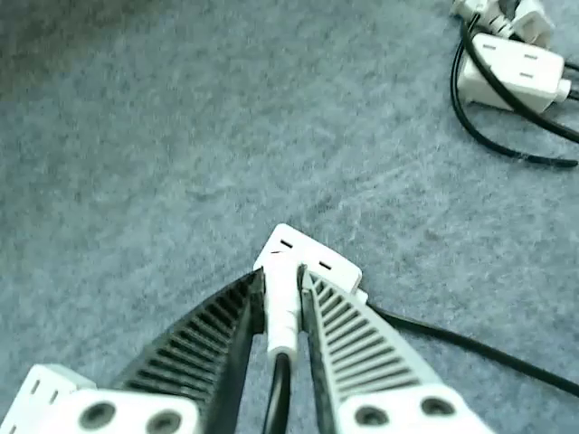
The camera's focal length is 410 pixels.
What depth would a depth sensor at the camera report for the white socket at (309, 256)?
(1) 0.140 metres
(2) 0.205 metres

(2)

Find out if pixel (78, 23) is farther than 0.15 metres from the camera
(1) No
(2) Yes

(2)

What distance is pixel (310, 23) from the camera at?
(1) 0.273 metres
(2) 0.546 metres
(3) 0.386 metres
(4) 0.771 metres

(1)

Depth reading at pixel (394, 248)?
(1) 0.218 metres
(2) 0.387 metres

(1)

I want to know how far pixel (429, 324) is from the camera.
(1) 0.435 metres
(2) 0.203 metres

(2)

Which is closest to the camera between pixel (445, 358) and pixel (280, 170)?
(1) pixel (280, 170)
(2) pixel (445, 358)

(2)

